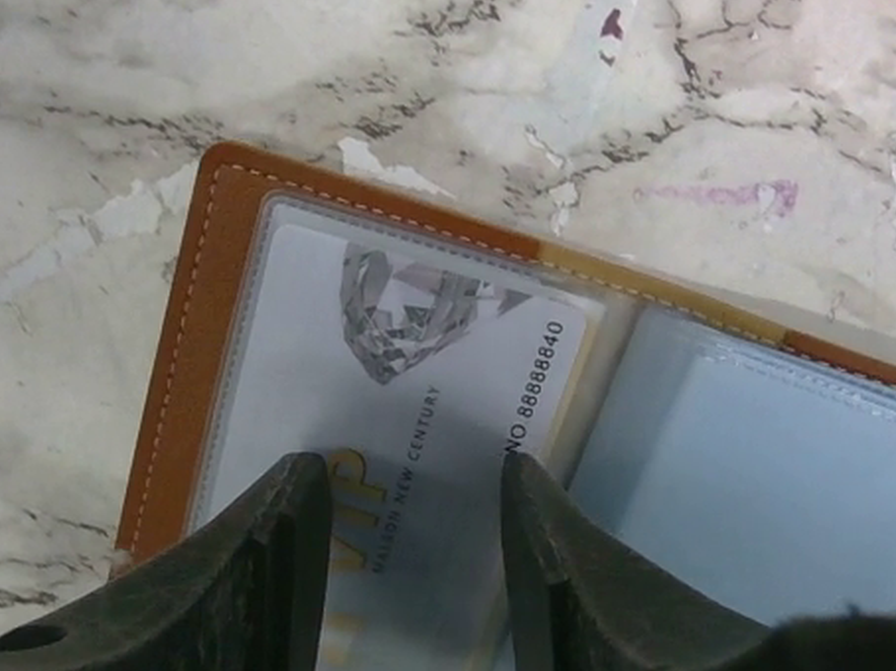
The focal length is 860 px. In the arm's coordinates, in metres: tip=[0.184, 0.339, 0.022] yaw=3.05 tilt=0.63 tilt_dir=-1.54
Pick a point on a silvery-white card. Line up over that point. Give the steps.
Silvery-white card: at (405, 348)
Spot straight below the gripper: (415, 467)
Offset right in the picture ≈ -0.001 m
Offset up in the picture ≈ 0.021 m
Picture right, in the arm's axes = (cos(yaw), sin(yaw)) = (cos(3.05), sin(3.05)) = (-0.996, 0.091)
Picture up, in the arm's axes = (-sin(yaw), cos(yaw)) = (-0.091, -0.996)
Move = offset right × picture right + offset up × picture up = -0.001 × (-0.996, 0.091) + 0.021 × (-0.091, -0.996) = (-0.001, -0.021) m
Target = tip + move = (0.184, 0.339) + (-0.001, -0.021) = (0.183, 0.318) m
Length of the move = √((-0.001)² + (-0.021)²) = 0.021 m
Lined up already (within 0.02 m)? 0.021 ≥ 0.02, so no
